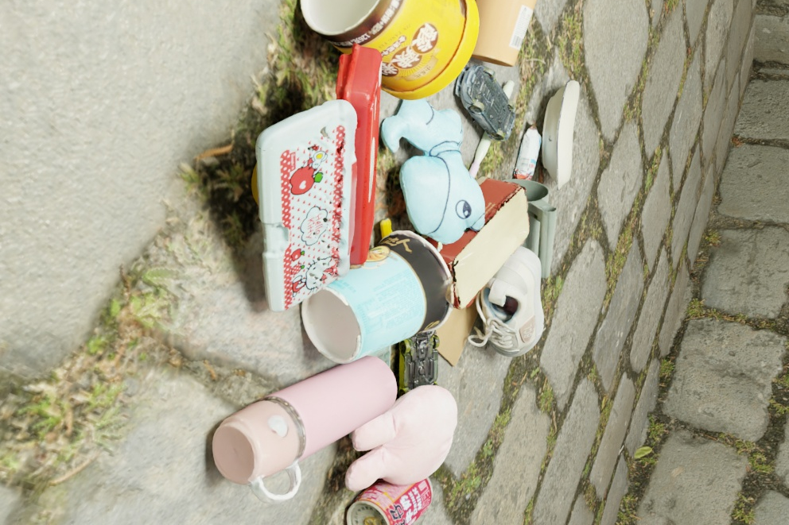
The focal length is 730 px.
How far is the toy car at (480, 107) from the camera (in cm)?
90.2
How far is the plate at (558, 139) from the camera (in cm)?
112.9
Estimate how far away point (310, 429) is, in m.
0.644
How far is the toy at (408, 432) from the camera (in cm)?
82.5
